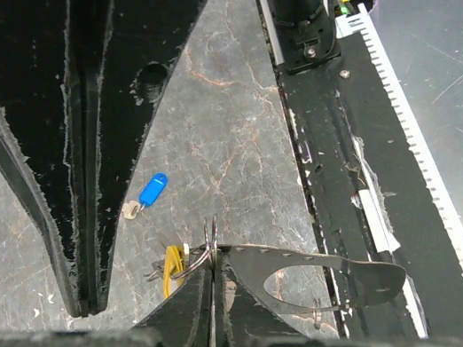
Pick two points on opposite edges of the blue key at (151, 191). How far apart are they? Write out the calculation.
Actual size ≈ 5.0 cm
Edges: (141, 206), (164, 174)
Size in the image = √((164 − 141)² + (206 − 174)²) = 39 px
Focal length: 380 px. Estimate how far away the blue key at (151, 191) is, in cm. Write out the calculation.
Distance = focal length × actual size / size in the image = 380 × 5.0 / 39 = 48.7 cm
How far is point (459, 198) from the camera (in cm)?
36.7
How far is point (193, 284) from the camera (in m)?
0.113
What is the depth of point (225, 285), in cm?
11.2
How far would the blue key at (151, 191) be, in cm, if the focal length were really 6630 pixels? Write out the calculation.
Distance = focal length × actual size / size in the image = 6630 × 5.0 / 39 = 850.0 cm
